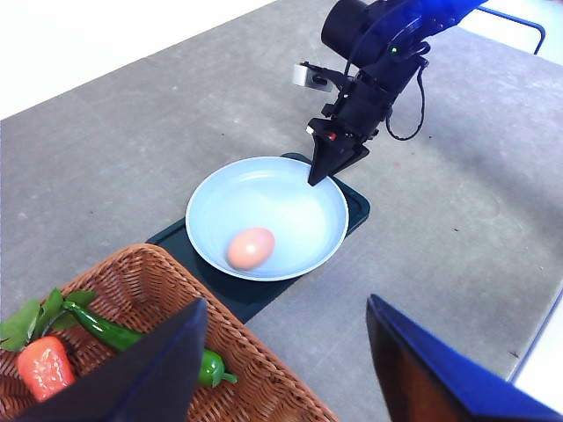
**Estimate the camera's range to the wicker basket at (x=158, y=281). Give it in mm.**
roughly 425mm

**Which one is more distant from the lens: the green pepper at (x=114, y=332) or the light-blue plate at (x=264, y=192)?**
the light-blue plate

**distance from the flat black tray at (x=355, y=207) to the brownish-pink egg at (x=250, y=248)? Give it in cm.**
roughly 17.1cm

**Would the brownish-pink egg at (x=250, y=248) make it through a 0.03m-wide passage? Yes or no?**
no

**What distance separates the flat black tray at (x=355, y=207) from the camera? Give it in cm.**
roughly 54.8cm

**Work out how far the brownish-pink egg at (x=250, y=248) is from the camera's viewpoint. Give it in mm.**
roughly 455mm

